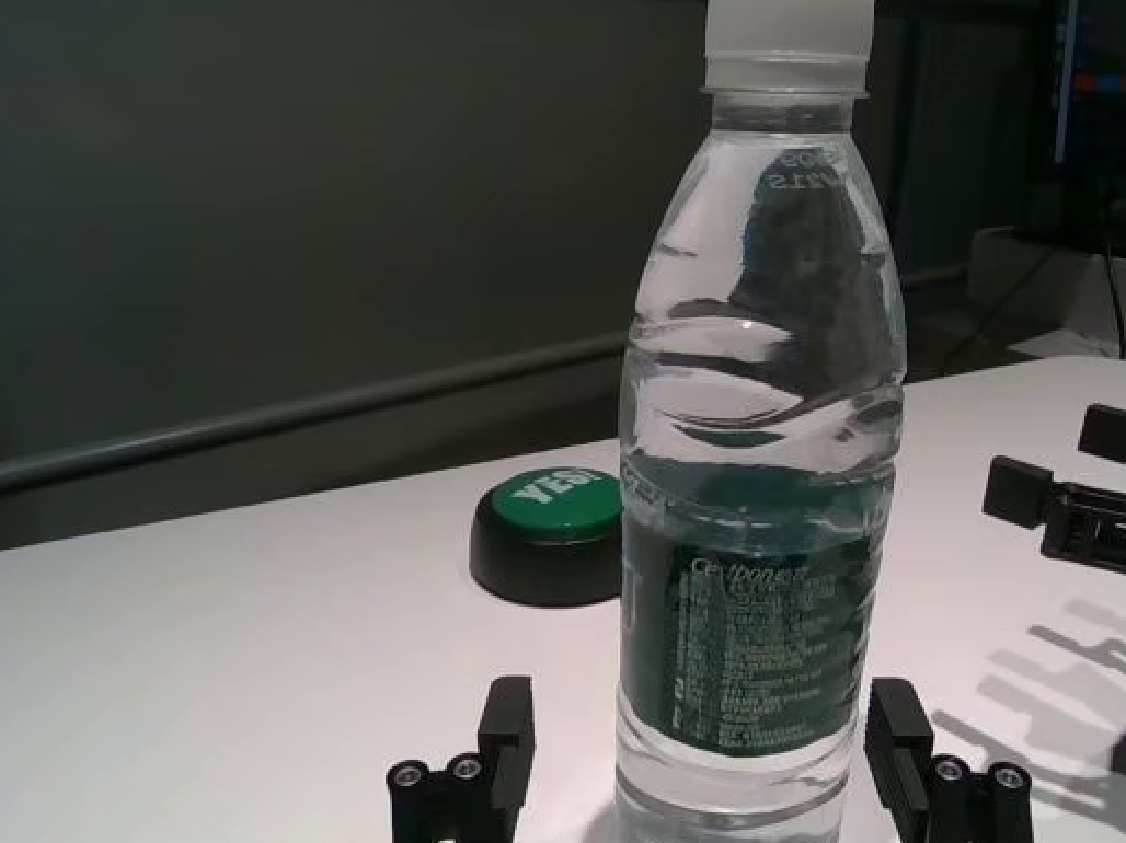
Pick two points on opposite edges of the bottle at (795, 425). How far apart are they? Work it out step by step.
Real size ≈ 6.2 cm
Opposite edges: (618, 422), (901, 428)
Size in pixels = √((901 - 618)² + (428 - 422)²) = 283 px
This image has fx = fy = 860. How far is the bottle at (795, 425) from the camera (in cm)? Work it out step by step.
Depth = focal length × real size / size in pixels = 860 × 6.2 / 283 = 18.8 cm
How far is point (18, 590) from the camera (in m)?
0.40
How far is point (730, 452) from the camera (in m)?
0.18
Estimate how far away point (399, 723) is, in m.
0.31
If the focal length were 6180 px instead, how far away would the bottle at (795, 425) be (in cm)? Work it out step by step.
Depth = focal length × real size / size in pixels = 6180 × 6.2 / 283 = 135.4 cm
